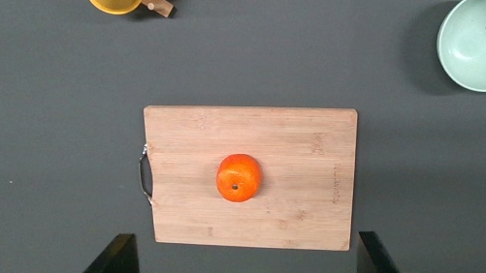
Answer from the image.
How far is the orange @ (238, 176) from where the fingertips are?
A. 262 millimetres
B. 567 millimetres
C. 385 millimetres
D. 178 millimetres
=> C
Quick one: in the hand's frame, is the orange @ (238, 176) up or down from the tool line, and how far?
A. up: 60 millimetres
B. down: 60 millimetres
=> B
